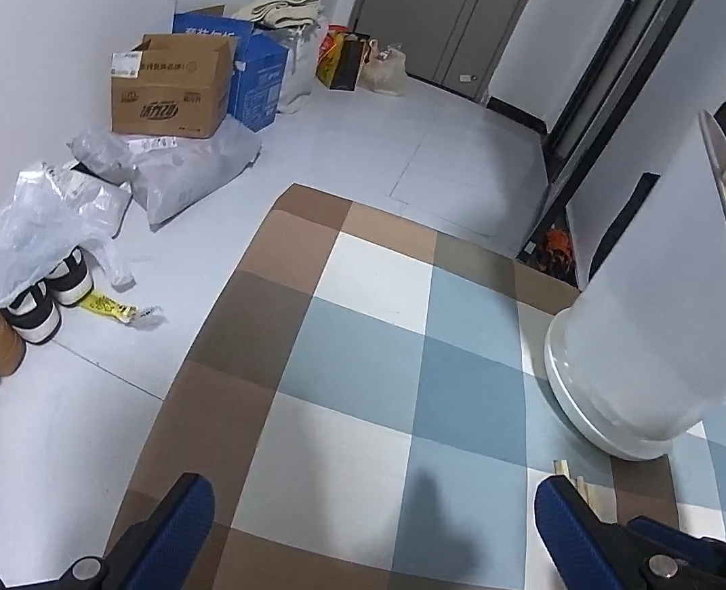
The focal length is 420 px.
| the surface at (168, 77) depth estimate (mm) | 757 |
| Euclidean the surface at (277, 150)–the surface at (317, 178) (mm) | 173 |
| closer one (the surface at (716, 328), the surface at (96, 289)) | surface at (716, 328) |
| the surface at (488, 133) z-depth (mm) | 1801 |
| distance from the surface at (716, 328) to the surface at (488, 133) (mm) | 1893 |
